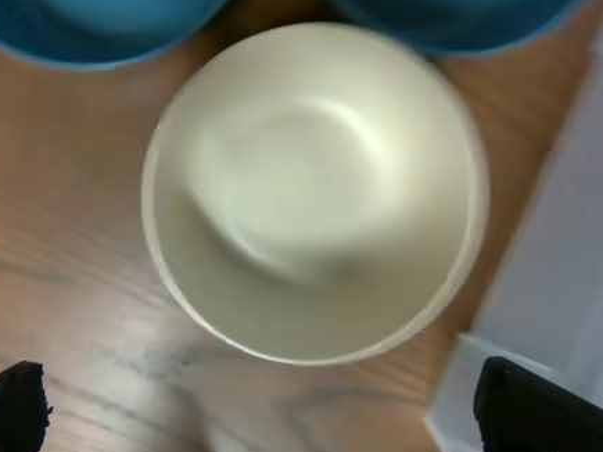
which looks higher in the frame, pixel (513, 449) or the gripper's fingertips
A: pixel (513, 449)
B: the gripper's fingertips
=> B: the gripper's fingertips
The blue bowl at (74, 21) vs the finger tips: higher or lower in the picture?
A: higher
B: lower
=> A: higher
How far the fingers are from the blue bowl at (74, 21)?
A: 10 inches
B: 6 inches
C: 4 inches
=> A: 10 inches
